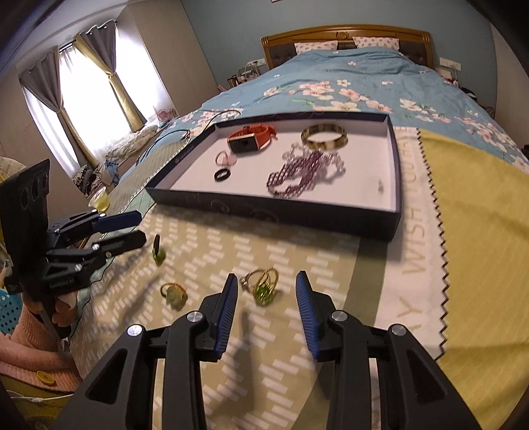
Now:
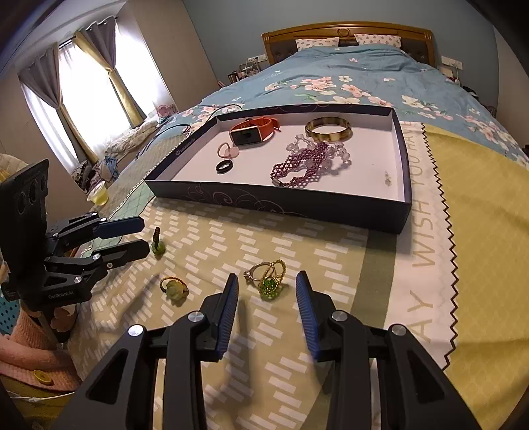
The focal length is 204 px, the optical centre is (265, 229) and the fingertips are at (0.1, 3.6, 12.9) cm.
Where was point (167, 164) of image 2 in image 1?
[167, 172]
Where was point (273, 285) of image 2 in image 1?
[267, 291]
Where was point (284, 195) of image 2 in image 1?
[279, 205]
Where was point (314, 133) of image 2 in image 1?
[310, 141]
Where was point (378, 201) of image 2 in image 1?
[370, 210]
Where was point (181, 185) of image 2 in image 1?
[180, 193]
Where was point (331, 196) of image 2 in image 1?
[324, 206]
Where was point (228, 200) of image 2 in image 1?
[225, 209]
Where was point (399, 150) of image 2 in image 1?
[393, 158]
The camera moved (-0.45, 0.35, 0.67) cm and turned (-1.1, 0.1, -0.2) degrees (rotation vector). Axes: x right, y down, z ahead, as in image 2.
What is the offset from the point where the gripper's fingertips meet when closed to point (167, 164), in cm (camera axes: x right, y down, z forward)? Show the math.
Match in image 1: (167, 172)
Lens distortion: too large to triangulate
Depth by eye ≈ 26.7 cm
Right of the camera ≈ -14.6 cm
Down from the camera ≈ -9.6 cm
From the fingertips = (right, down, depth) - fingertips = (-14.6, -9.6, 26.7) - (0.1, 3.6, 12.9) = (-14.7, -13.2, 13.8) cm
Would the fingertips close on that exact spot? no
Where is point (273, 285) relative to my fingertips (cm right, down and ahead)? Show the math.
Match in image 1: (267, 291)
Lens distortion: small
With the camera's turn undone = (267, 291) rotated by (1.1, -0.1, 0.2) degrees = (266, 287)
Parallax in x = 266 - 273 = -7 px, too small to triangulate
Depth by eye ≈ 13.0 cm
Right of the camera = (x - centre x) × depth / focal length = (273 - 265) × 13.0 / 204 = 0.5 cm
Down from the camera = (y - centre y) × depth / focal length = (285 - 229) × 13.0 / 204 = 3.6 cm
From the fingertips = (right, down, depth) - fingertips = (0.5, 3.6, 13.0) - (0.1, 3.6, 12.9) = (0.4, 0.0, 0.1) cm
Would the fingertips close on that exact spot? yes
